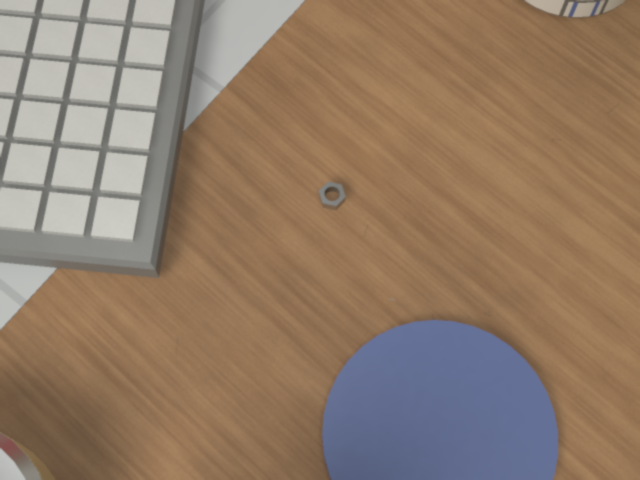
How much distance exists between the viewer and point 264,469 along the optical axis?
1.217ft

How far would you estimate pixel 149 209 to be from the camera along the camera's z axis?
0.390 m

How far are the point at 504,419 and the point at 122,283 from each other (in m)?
0.155

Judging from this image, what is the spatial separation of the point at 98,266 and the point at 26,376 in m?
0.049

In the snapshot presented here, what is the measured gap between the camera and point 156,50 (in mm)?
412

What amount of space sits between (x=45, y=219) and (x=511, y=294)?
0.182 metres

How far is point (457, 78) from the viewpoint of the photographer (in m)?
0.429

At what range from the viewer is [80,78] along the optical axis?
16.02 inches

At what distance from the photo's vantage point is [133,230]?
1.260 feet

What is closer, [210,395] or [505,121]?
[210,395]

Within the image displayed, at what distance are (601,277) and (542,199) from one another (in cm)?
3.9

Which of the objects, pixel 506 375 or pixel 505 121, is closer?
pixel 506 375

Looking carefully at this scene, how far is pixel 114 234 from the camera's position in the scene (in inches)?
15.10

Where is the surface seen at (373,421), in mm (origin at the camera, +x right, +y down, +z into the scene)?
(20, 67, 373)

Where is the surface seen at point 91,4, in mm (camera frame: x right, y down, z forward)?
(-95, -98, 419)

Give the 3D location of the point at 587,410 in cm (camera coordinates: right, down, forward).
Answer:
(10.1, 6.4, 37.9)

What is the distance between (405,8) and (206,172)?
0.377ft

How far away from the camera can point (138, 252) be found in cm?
38.4

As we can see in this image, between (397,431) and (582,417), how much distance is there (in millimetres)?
70

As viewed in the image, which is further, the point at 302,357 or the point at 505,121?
the point at 505,121

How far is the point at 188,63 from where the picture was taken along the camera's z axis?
16.33 inches
